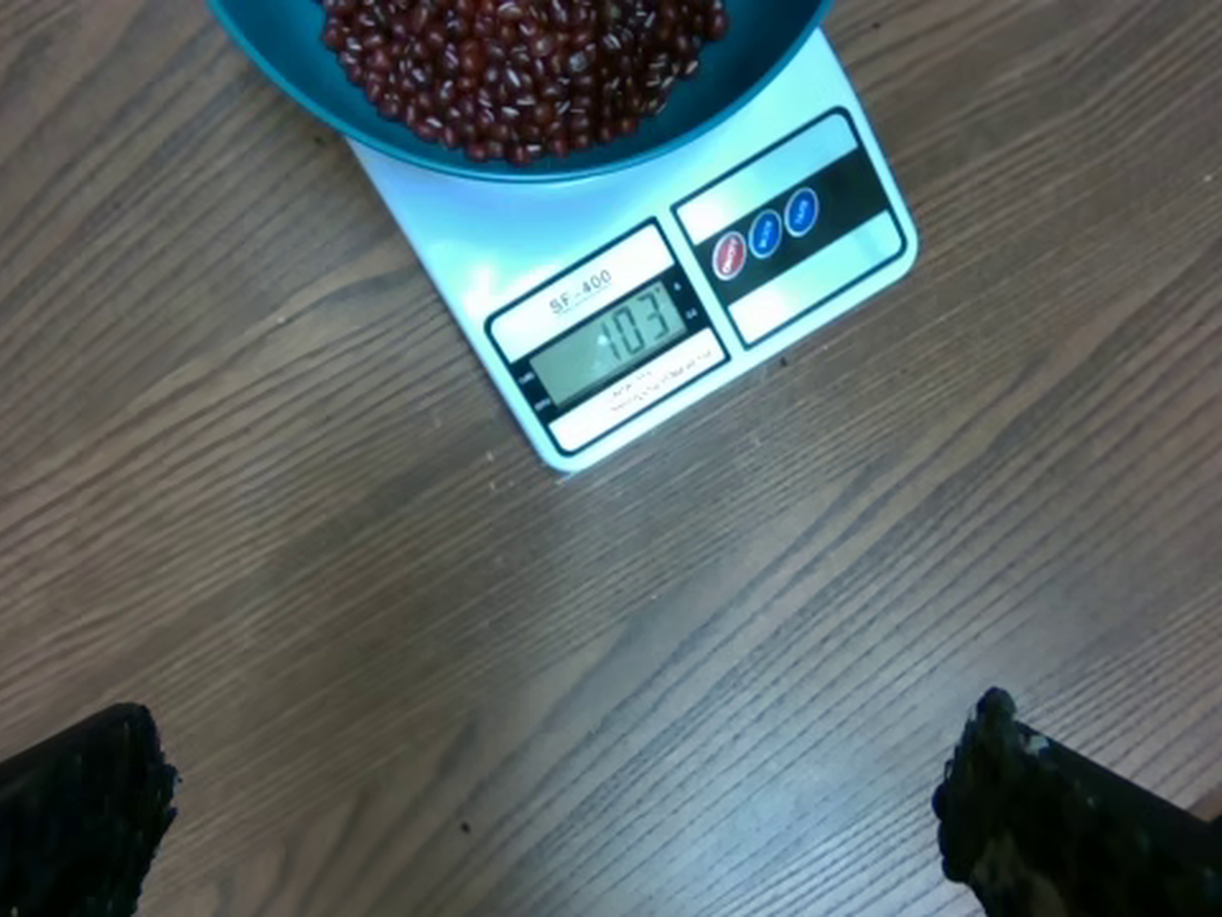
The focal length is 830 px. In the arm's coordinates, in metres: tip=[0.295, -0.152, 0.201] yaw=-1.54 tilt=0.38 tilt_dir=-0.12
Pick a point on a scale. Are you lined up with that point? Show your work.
Scale: at (647, 286)
Where the gripper would land: (535, 506)
Offset right in the image ~ 0.037 m
Offset up in the image ~ 0.078 m
Image right, in the arm's axes = (cos(yaw), sin(yaw)) = (cos(-1.54), sin(-1.54)) = (0.031, -1.000)
Image up, in the arm's axes = (-sin(yaw), cos(yaw)) = (1.000, 0.031)
Move = offset right * image right + offset up * image up = 0.037 * (0.031, -1.000) + 0.078 * (1.000, 0.031) = (0.079, -0.035) m
New position = tip + move = (0.295, -0.152) + (0.079, -0.035) = (0.374, -0.187) m
Distance to move = sqrt(0.079**2 + (-0.035)**2) = 0.086 m
Lined up (within 0.02 m)? 0.086 >= 0.02, so no
